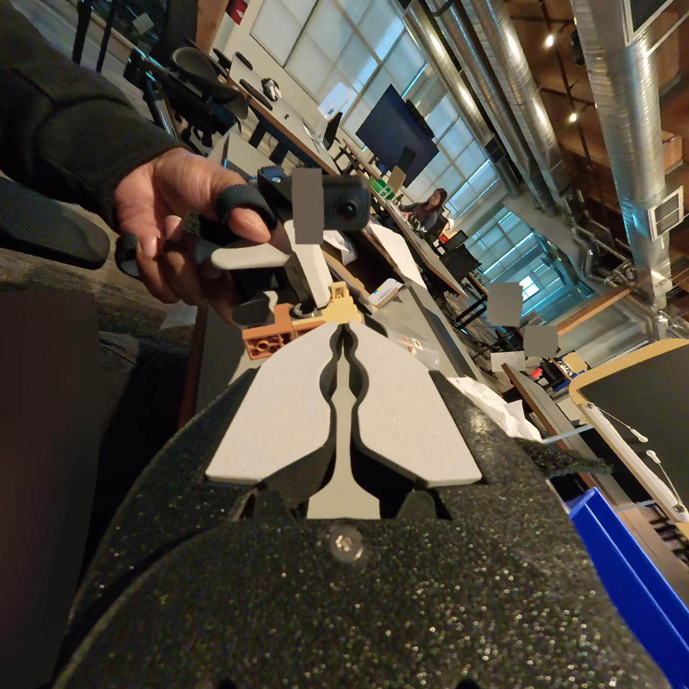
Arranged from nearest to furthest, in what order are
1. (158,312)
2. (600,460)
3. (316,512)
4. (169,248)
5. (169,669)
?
(169,669) < (600,460) < (169,248) < (316,512) < (158,312)

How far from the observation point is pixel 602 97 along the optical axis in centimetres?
264.9

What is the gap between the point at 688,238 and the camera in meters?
4.049

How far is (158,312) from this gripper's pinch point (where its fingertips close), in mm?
1316

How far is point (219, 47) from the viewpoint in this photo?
14.096ft

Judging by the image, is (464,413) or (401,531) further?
(464,413)

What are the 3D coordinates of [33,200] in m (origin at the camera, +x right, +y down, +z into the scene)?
(-0.321, -0.148, 0.298)

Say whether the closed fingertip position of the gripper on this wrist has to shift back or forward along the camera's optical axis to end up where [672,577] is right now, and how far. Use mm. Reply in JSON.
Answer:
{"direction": "forward", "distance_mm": 1076}

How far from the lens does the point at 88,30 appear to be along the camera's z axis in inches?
90.11

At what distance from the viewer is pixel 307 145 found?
170.0 centimetres

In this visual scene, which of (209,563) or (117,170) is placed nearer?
(209,563)

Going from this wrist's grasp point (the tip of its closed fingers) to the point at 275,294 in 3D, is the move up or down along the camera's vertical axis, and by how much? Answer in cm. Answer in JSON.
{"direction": "up", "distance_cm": 2.6}

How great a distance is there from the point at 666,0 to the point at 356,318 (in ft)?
11.745

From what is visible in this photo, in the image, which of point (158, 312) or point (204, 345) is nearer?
point (204, 345)

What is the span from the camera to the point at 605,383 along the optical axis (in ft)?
1.970

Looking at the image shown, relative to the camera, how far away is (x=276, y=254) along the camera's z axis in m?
0.160

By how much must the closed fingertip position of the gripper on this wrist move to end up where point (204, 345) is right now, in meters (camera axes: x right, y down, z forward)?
(-0.118, 0.011, 0.098)

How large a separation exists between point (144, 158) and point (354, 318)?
0.192 meters

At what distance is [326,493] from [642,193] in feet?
15.689

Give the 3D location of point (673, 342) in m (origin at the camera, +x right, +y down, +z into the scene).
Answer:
(0.653, -0.003, 0.575)

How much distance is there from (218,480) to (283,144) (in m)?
2.076

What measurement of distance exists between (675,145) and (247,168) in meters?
5.307

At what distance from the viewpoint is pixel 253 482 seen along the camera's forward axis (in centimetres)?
6.3

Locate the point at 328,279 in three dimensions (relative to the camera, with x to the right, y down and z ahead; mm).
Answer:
(-9, -36, 159)

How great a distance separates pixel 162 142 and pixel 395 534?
0.903 ft

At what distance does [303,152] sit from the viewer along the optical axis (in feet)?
5.689

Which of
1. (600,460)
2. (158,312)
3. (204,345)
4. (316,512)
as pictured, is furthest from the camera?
(158,312)
